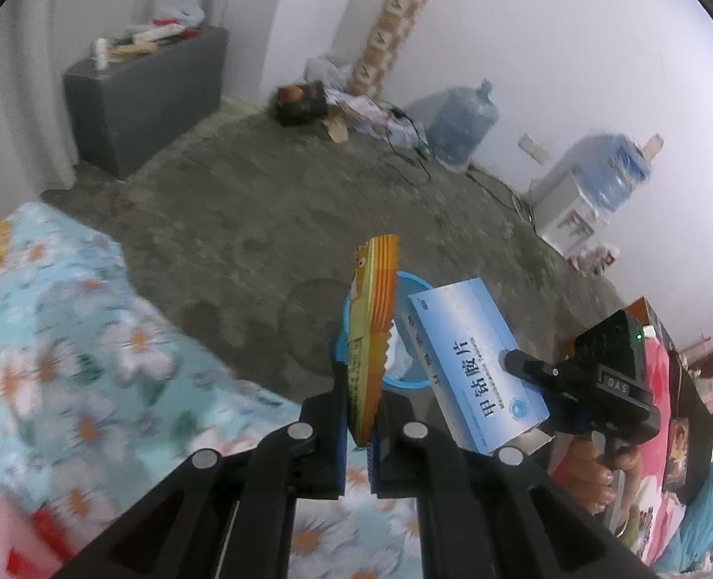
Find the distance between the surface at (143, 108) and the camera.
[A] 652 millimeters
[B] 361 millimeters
A
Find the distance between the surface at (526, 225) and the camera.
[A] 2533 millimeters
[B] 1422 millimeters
B
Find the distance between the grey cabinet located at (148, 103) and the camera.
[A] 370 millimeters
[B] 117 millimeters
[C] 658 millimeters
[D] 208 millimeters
C
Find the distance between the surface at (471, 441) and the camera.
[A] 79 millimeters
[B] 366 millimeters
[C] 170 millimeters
C
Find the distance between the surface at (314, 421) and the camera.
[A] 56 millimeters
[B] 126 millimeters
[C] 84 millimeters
C
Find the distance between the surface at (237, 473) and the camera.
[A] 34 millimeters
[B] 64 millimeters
B
